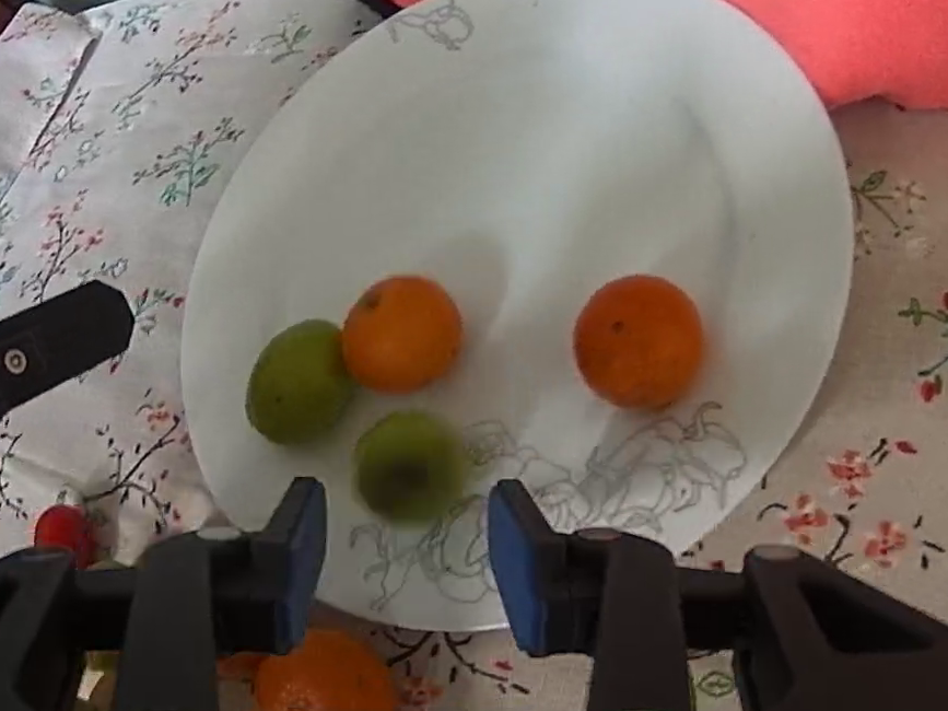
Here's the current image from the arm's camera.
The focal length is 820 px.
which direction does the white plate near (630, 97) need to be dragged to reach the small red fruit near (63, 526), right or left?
left
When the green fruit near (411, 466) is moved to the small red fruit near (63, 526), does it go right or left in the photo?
left
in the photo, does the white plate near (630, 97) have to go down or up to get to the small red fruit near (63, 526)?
down
